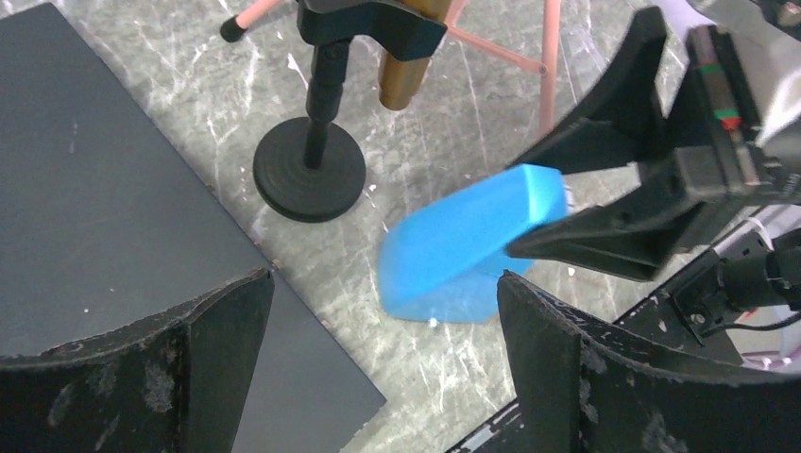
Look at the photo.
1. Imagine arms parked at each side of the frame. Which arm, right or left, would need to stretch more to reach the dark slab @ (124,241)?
right
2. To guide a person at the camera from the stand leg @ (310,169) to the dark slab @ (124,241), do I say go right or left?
left
